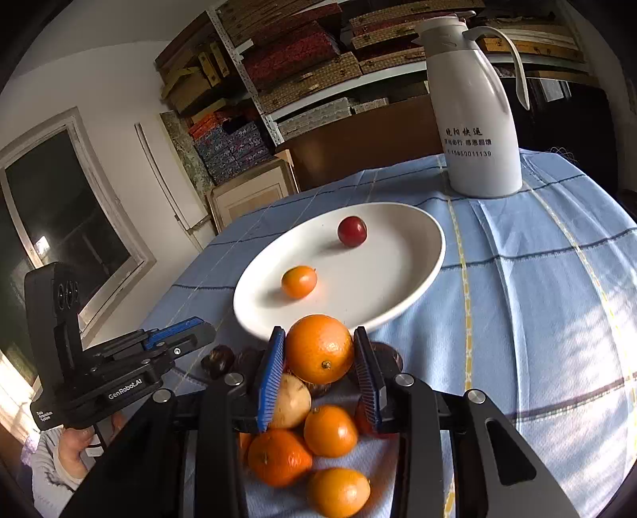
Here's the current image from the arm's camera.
Q: Relative to the white jug, is steering to the left a move away from or toward it?
A: away from
Q: If someone who confuses left with right were asked to point at the object on the right here, which would they point at, the small orange fruit located at (299, 282) or the white jug?
A: the small orange fruit
Q: If the image is revealed gradually from the bottom up, which of the white jug or the small orange fruit located at (299, 282) appears first?
A: the small orange fruit
Q: A gripper starting at the camera moves straight at a fixed speed. Which of the mandarin located at (319, 349) or the small orange fruit located at (299, 282) takes less time to reach?
A: the mandarin
Q: A time-of-flight sensor at the camera times light round trips. Which gives the shorter round trip: the small orange fruit located at (299, 282) or the mandarin located at (319, 349)?
A: the mandarin
